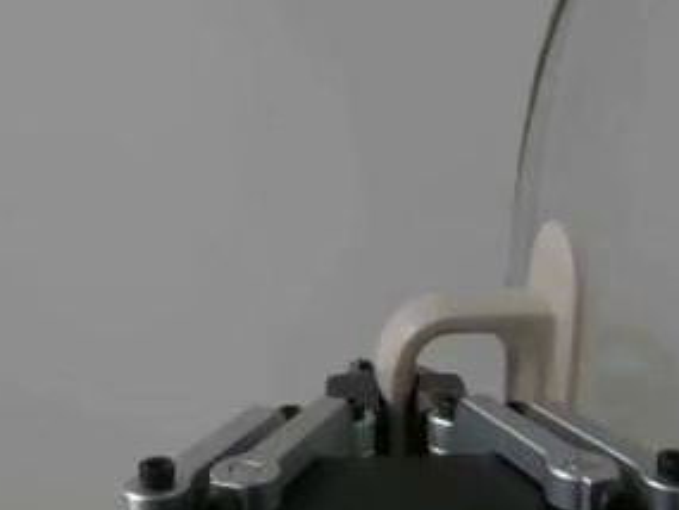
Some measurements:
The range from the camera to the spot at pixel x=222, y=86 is 0.633 meters.
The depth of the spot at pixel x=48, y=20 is 0.628 meters.
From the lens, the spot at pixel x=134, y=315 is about 0.698 meters away.
